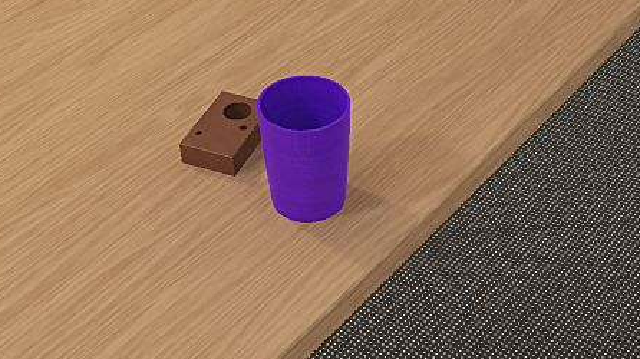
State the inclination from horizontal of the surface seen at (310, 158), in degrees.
87
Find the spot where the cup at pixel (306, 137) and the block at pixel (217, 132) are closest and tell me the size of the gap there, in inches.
1.4
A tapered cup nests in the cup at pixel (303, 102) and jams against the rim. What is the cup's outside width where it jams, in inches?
2.6
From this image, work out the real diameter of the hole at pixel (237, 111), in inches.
1.0
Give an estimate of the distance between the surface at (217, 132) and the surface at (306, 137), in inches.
5.5
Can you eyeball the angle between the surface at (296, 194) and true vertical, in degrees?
4
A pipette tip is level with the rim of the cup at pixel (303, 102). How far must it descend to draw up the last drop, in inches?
3.4
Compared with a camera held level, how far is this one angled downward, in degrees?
41
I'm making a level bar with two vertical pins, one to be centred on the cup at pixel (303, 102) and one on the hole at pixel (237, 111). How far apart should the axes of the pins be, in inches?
4.2
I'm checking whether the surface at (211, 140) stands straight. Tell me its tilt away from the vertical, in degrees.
90
